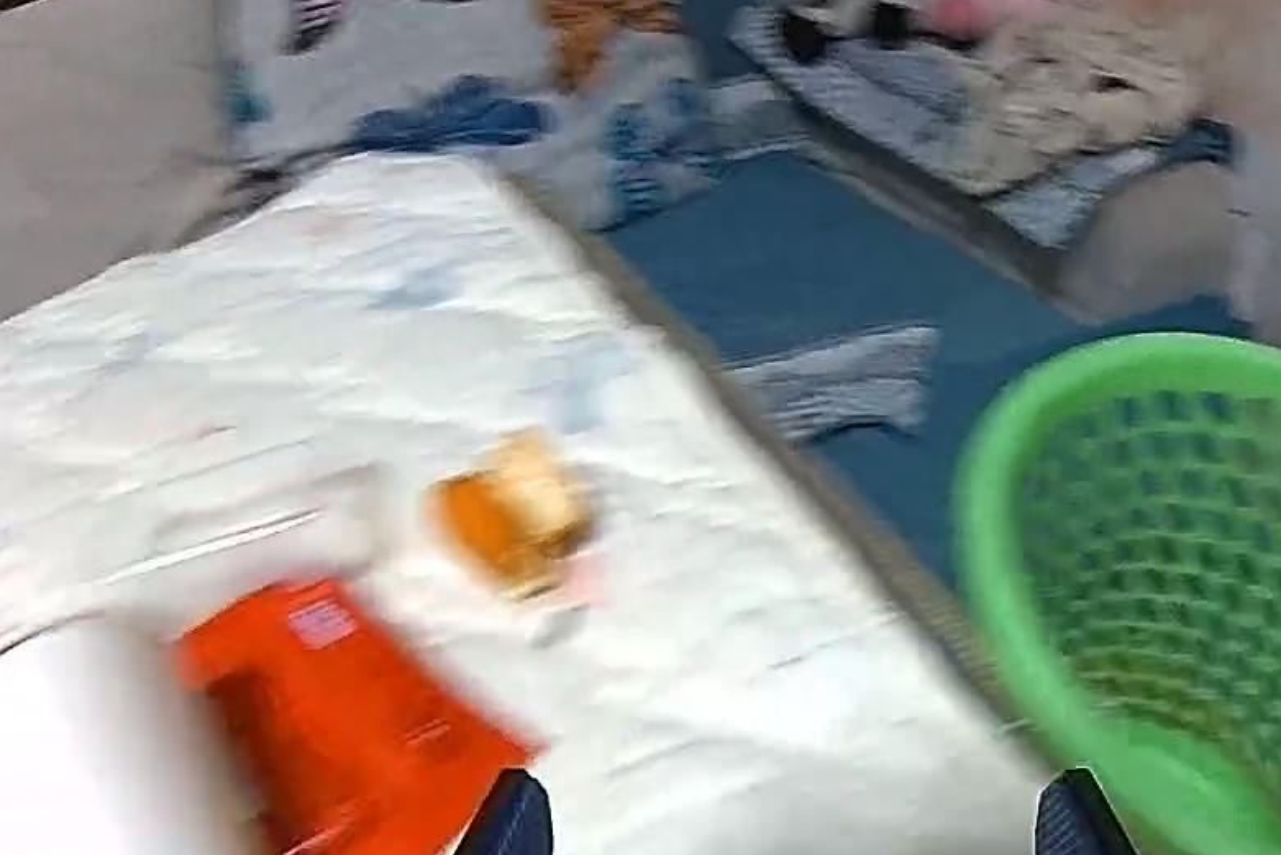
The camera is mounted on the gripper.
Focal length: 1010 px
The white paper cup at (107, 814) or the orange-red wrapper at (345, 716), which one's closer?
the white paper cup
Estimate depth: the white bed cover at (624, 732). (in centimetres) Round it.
about 26 cm
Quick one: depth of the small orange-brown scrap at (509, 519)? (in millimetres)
about 286 mm
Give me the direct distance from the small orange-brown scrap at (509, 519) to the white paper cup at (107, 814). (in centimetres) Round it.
about 15 cm
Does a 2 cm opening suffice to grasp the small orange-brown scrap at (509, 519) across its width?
no
